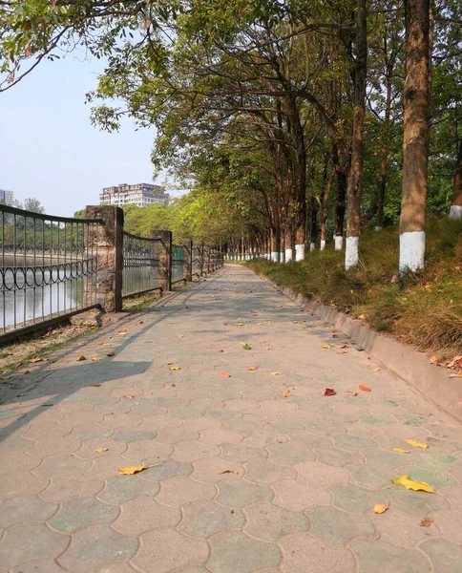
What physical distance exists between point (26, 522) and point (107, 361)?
10.2 feet

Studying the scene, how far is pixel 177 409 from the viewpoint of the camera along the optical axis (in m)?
3.62

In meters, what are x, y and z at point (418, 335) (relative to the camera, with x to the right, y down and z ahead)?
(1.87, 0.49, 4.69)

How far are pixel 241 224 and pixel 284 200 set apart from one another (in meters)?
27.3

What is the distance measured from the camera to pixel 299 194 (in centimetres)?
1805

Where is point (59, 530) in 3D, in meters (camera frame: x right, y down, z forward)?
(-0.74, 1.05, 2.02)

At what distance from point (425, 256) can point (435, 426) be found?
4481mm

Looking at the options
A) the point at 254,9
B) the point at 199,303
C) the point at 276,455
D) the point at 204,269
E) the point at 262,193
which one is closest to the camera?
the point at 276,455

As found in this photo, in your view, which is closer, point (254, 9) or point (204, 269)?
point (254, 9)

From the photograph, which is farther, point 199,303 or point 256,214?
point 256,214

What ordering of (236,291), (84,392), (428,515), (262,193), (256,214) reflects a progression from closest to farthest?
(428,515)
(84,392)
(236,291)
(262,193)
(256,214)

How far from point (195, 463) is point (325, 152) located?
73.5 ft

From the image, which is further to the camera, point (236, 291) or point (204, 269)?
point (204, 269)

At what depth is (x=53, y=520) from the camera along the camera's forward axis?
2094 millimetres

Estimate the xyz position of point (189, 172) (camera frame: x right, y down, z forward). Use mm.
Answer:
(-2012, -5527, 22750)

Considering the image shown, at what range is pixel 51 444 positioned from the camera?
9.59 ft

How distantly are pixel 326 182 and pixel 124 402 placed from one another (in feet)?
81.2

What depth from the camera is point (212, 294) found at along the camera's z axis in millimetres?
14125

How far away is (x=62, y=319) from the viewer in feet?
21.7

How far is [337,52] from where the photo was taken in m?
12.9

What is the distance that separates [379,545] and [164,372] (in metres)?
3.04

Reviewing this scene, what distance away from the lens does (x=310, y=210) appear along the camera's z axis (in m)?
30.4

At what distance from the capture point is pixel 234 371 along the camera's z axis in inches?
190
